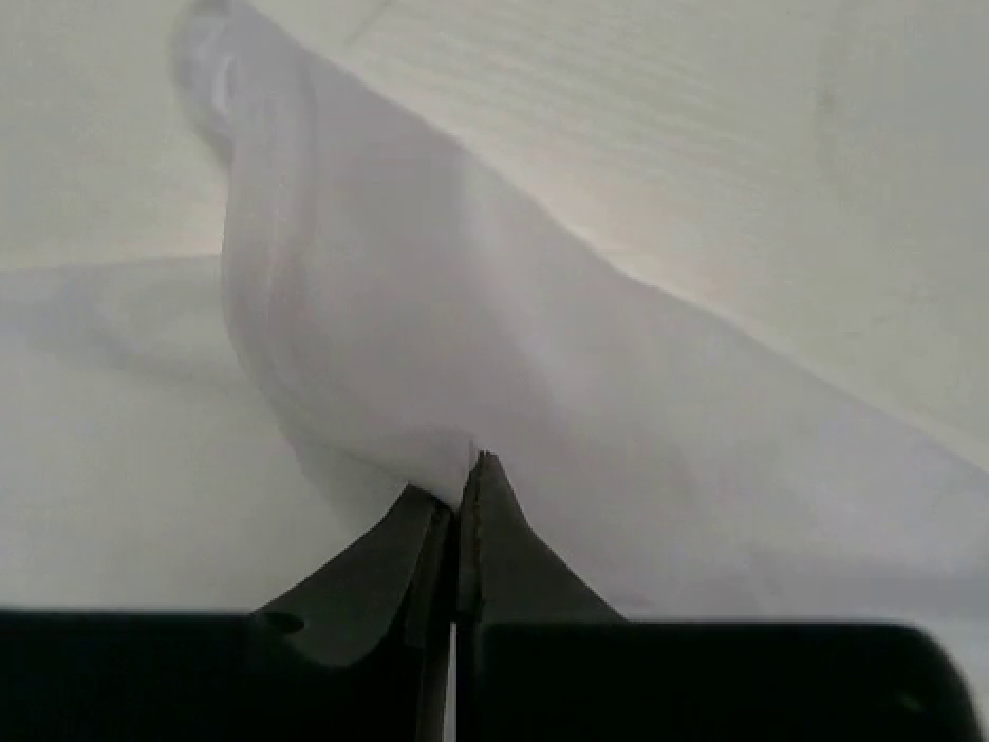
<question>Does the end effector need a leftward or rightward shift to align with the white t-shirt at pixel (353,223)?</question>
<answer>left</answer>
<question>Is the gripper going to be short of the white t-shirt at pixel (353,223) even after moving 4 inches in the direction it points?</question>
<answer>no</answer>
